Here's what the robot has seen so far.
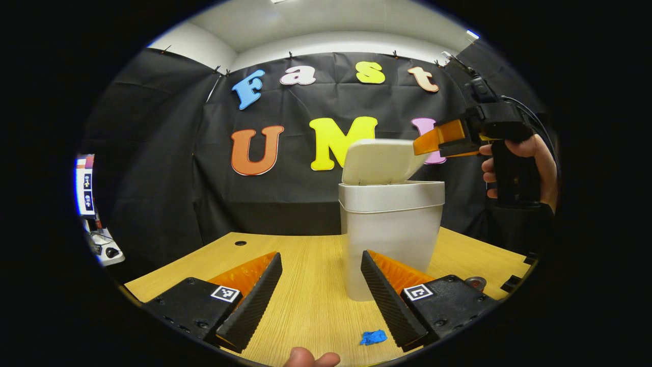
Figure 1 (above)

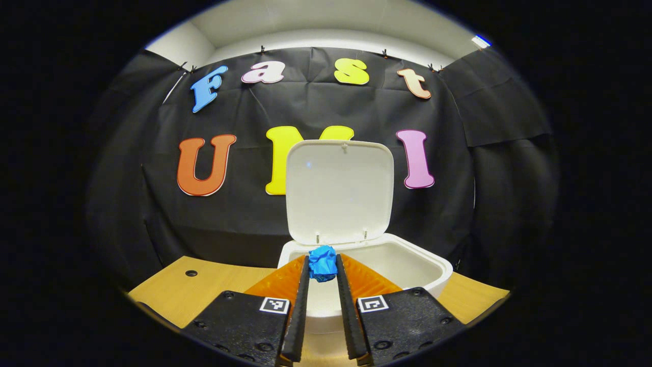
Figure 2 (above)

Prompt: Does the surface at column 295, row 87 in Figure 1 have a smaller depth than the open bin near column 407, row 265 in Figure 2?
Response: nope

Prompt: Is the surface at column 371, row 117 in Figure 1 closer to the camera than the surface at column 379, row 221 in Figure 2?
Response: nope

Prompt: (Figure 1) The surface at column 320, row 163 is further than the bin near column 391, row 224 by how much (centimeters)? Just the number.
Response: 50.7

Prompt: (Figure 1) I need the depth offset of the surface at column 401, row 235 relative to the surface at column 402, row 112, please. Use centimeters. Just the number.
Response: -48.5

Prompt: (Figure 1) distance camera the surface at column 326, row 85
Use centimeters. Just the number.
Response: 74.5

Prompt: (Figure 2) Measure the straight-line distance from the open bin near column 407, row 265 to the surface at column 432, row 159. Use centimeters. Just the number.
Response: 63.3

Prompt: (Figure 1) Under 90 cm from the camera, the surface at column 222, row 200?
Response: yep

